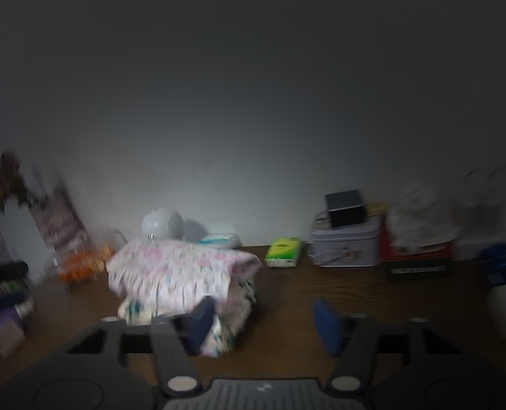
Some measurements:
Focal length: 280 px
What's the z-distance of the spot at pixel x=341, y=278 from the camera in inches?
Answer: 13.7 in
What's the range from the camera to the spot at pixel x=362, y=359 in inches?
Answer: 2.4 in
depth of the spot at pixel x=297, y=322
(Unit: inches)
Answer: 12.1 in
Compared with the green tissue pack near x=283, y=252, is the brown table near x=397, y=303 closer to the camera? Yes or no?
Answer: yes
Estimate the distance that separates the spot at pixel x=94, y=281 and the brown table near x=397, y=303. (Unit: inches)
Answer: 23.8 in
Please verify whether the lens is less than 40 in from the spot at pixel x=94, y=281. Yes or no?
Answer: yes
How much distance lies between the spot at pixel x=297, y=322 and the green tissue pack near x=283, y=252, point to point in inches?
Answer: 5.1 in
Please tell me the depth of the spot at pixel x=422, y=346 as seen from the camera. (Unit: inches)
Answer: 2.4 in
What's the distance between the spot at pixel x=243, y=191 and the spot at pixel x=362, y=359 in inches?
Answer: 16.6 in
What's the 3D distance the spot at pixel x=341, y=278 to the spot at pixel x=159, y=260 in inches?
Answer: 9.3 in
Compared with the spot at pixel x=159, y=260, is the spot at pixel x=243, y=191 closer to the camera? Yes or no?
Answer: no
